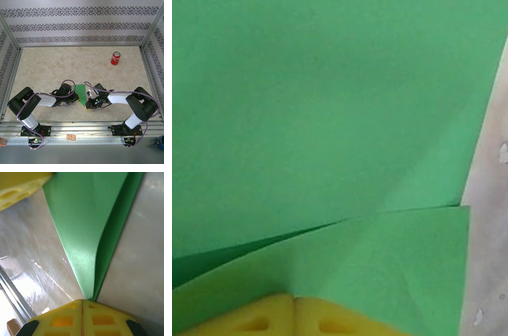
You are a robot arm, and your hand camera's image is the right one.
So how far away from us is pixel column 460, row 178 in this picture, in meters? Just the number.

0.133

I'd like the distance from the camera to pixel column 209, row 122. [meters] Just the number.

0.070

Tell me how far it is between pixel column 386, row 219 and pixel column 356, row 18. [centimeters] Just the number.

4.2

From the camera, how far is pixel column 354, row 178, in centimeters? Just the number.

9.9

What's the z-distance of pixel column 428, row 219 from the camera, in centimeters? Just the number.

12.5

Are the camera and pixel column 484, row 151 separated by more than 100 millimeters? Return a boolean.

True

